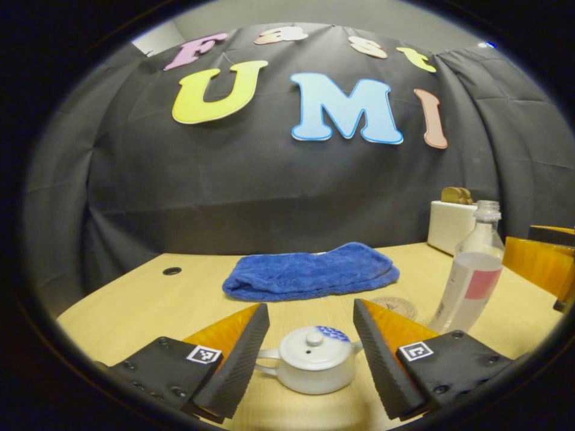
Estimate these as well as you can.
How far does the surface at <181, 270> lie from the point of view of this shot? Approximately 46.4 cm
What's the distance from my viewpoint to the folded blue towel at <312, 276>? Approximately 36.3 cm
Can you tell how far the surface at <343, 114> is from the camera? Approximately 52.3 cm
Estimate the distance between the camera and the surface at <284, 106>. Approximately 52.8 cm
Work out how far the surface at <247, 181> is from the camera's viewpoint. Approximately 55.9 cm
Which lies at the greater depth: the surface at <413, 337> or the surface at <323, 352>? The surface at <323, 352>
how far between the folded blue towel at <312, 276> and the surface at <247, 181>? Approximately 36.4 cm
